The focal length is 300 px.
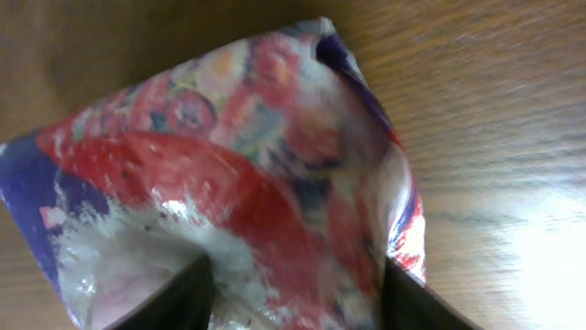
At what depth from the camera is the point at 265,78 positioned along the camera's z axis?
0.248ft

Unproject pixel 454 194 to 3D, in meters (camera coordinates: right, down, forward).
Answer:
(0.060, 0.011, 0.108)

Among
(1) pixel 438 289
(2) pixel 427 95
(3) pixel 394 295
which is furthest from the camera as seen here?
(1) pixel 438 289

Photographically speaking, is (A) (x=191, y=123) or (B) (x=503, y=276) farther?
(B) (x=503, y=276)

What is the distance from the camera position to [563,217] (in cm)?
9.9

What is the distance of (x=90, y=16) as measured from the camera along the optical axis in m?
0.128

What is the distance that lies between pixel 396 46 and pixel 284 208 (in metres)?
0.065

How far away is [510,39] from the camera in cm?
8.8

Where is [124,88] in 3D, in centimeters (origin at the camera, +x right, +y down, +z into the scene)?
(-7.5, -3.4, 13.4)

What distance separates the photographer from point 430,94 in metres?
0.099

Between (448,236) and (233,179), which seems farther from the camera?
(448,236)

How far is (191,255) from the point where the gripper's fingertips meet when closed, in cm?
3.2

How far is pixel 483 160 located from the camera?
0.332 feet

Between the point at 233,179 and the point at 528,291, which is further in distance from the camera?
the point at 528,291

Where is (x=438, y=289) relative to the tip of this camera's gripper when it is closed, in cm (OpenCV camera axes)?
(6.1, 1.7, 2.7)

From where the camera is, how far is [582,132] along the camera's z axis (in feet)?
0.297

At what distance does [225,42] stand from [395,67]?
0.207 feet

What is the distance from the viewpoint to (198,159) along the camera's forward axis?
7.5 centimetres

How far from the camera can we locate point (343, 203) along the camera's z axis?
2.94 inches

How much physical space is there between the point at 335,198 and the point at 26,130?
7.28 inches

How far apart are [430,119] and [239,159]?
2.69 inches

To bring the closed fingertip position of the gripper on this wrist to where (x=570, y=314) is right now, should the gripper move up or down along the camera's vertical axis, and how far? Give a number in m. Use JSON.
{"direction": "down", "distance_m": 0.021}

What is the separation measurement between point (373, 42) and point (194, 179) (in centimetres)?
7.2

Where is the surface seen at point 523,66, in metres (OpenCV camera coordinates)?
(0.071, -0.030, 0.090)

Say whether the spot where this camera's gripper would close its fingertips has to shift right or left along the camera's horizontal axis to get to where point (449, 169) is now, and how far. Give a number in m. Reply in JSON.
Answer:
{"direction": "right", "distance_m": 0.057}

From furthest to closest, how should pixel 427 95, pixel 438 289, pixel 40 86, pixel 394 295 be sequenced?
1. pixel 40 86
2. pixel 438 289
3. pixel 427 95
4. pixel 394 295
